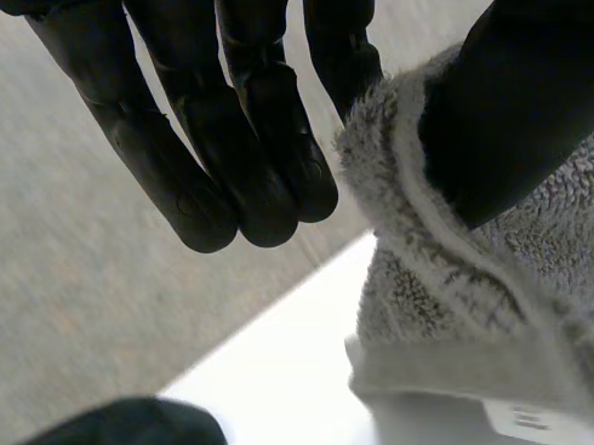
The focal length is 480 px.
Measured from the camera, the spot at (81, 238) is 23 inches away.
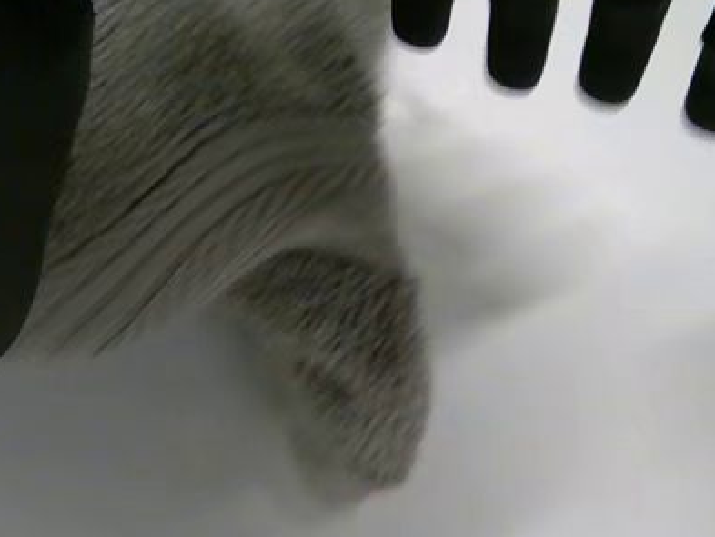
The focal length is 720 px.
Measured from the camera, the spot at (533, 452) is 9 inches away.
